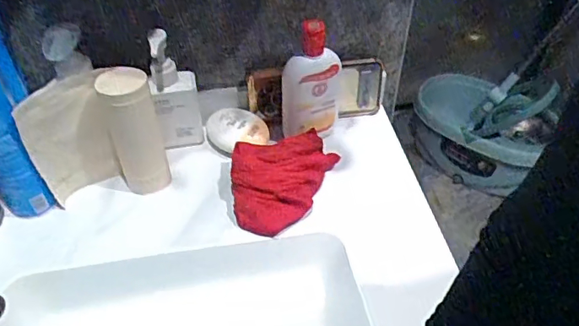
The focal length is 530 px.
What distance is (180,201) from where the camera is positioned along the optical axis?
0.59 m

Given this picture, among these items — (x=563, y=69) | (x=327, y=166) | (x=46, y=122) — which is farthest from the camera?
(x=563, y=69)

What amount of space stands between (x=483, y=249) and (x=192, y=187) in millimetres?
351

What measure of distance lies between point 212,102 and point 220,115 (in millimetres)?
21

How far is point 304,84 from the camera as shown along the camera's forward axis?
1.900ft

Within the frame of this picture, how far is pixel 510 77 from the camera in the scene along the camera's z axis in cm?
160.9

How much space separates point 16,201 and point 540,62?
155.2 cm

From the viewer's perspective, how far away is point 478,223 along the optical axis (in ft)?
5.58

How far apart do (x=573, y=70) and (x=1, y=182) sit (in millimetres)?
1604

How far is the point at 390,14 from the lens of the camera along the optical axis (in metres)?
0.63

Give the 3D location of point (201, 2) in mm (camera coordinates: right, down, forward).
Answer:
(-90, -162, 536)

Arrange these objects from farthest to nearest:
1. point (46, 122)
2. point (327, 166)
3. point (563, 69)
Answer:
point (563, 69)
point (327, 166)
point (46, 122)

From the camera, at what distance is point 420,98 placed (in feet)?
5.40

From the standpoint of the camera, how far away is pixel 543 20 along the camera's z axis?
4.951ft

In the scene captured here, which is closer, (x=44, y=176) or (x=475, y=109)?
(x=44, y=176)

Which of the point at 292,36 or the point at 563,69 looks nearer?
the point at 292,36

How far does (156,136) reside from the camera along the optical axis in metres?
0.56

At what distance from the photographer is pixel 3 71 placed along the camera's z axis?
1.614ft

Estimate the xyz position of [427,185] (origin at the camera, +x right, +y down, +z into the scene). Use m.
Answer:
(0.426, 0.069, 1.632)

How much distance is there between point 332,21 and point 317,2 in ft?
0.16

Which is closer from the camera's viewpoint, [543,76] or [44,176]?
[44,176]

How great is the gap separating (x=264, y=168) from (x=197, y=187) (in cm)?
9.9

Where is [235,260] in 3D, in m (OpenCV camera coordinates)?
(-0.057, 0.102, 0.555)
